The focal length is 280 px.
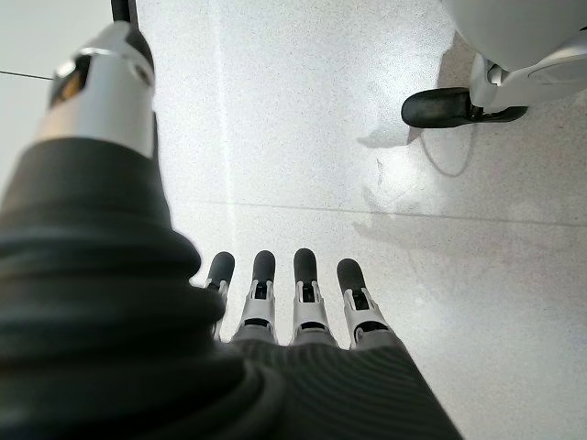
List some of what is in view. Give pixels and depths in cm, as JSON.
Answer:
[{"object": "floor", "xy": [320, 138], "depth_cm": 68.9}]

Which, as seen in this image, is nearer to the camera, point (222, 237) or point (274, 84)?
point (274, 84)

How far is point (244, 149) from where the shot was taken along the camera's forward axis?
0.78 meters

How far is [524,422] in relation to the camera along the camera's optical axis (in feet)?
2.10

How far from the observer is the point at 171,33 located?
2.598 feet

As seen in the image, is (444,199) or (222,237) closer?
(444,199)

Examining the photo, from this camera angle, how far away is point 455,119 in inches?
20.39

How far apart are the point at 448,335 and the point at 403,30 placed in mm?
654

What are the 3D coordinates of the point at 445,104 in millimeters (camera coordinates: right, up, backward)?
(301, 175, -517)

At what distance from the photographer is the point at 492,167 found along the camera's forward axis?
22.12 inches

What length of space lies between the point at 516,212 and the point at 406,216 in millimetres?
187

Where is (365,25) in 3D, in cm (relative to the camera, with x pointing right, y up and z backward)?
(18.7, 36.4, -60.1)

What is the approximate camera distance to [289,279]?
31.77 inches

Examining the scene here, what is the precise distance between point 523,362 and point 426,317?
0.623 ft

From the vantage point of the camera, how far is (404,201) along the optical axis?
2.103 ft

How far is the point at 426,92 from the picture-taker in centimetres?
54.3

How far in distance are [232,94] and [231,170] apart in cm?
19.9

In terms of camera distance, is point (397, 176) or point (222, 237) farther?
point (222, 237)
